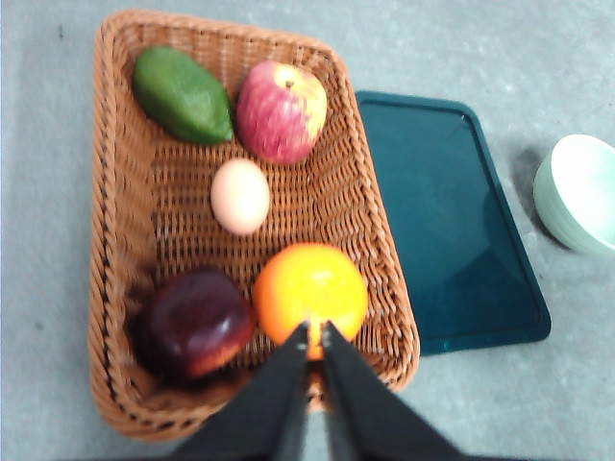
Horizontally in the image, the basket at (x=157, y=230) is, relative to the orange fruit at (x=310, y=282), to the left.
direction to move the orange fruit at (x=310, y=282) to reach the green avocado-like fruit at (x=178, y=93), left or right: left
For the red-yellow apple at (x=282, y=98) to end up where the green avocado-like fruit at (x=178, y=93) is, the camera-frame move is 0.075 m to the left, 0.002 m up and 0.004 m back.
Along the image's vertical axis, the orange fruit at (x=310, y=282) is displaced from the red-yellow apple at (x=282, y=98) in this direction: down.
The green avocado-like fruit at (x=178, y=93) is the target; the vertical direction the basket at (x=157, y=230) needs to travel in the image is up.
